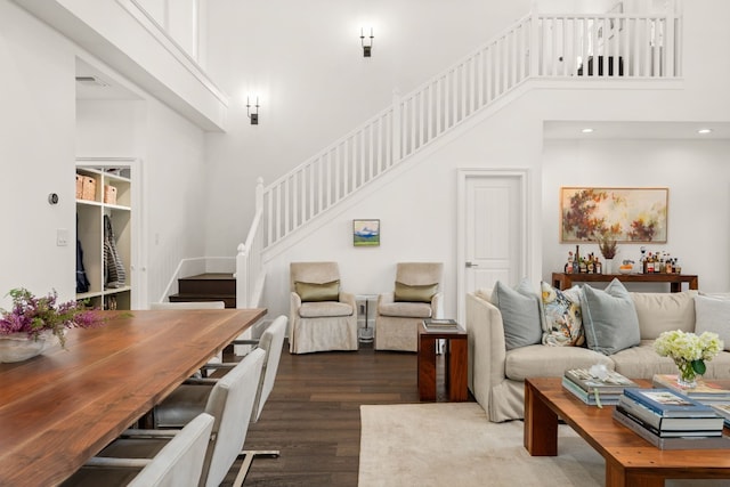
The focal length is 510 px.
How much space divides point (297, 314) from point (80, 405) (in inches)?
160

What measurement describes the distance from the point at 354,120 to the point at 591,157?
137 inches

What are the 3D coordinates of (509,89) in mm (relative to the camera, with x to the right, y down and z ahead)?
(1758, -1877, 6160)

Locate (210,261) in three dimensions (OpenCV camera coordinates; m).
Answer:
(-2.27, 0.27, 7.41)

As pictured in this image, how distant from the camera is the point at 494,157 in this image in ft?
20.5

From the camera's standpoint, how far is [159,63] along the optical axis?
5.03 m

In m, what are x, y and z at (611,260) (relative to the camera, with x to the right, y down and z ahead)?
(3.52, 0.24, 7.20)

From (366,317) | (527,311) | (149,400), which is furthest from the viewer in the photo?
(366,317)

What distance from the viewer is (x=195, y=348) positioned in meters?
2.05

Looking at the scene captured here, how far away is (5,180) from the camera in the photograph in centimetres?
334

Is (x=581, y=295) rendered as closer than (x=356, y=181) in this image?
Yes

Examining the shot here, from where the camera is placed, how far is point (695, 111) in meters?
6.13

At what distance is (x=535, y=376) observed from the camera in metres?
3.34

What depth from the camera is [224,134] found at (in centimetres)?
745

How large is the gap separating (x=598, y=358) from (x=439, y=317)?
2549 mm

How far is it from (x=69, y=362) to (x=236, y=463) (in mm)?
1258

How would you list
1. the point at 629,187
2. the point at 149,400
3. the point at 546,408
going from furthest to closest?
the point at 629,187
the point at 546,408
the point at 149,400

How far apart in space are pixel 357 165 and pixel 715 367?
5.05m

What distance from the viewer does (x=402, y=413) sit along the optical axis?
11.7ft

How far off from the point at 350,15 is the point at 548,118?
11.1 feet

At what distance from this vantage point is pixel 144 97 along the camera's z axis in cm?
531

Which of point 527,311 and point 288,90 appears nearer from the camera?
point 527,311
